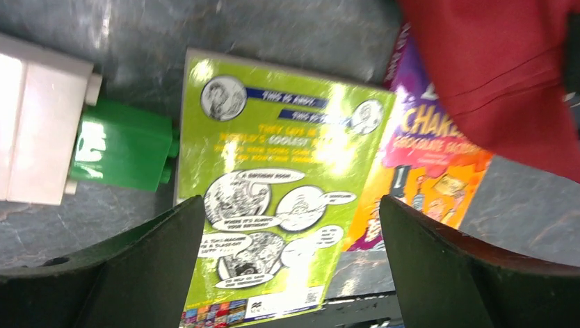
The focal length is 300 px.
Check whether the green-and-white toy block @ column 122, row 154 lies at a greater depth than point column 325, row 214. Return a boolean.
False
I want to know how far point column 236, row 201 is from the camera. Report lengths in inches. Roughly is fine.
7 in.
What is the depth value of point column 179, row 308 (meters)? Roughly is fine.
0.11 m.
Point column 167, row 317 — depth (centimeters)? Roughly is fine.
10 cm.
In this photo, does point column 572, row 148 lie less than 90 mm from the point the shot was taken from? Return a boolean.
False
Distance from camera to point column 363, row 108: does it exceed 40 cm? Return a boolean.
False
